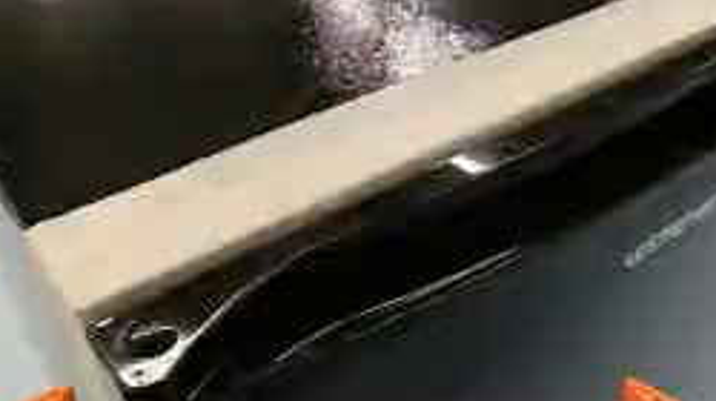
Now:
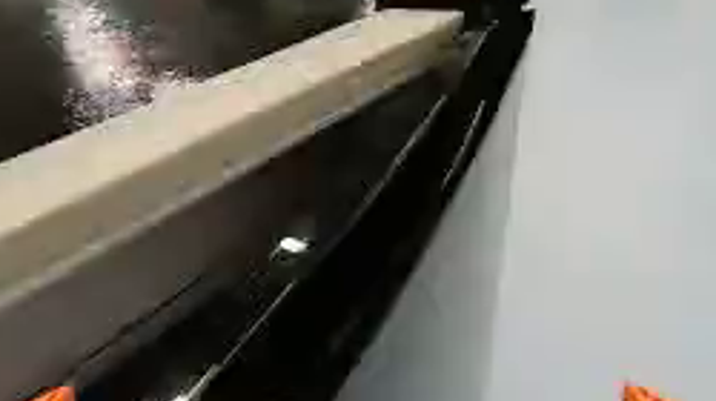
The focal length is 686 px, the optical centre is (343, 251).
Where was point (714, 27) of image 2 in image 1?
out of view
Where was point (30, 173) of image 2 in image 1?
[357, 127]
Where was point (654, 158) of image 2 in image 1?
out of view
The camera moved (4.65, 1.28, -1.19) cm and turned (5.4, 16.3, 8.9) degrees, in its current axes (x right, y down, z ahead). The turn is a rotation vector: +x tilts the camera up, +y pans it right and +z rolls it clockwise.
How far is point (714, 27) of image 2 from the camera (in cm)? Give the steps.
Same point in image 1: out of view, so can't triangulate
Depth by eye ≈ 329.8 cm
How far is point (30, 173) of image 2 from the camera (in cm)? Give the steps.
Same point in image 1: (357, 127)
Lens distortion: small
Without the rotation = (357, 127) rotated by (-5.4, -16.3, -8.9) degrees = (144, 204)
Parallax in x = 144 - 30 = 114 px
Pixels from centre = 144 - 343 = -199 px
Depth = (focal length * move right - pixels from centre * move ahead) / parallax = (686 * 4.65 - (-199) * (-1.19)) / 114 = (3189.9 - 236.81) / 114 = 2953.09 / 114 = 25.9 cm
